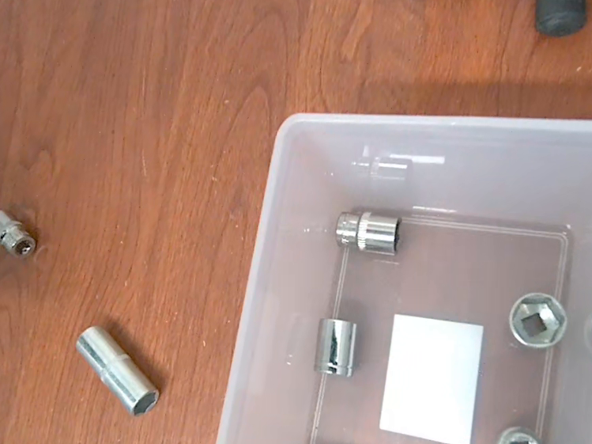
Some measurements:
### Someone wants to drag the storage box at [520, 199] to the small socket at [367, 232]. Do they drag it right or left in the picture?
left

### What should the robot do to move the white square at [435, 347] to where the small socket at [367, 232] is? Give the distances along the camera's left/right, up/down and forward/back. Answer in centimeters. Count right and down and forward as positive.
[-2.8, -4.4, 0.3]

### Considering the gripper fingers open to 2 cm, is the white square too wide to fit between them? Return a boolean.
True

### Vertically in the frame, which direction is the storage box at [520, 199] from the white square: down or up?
up

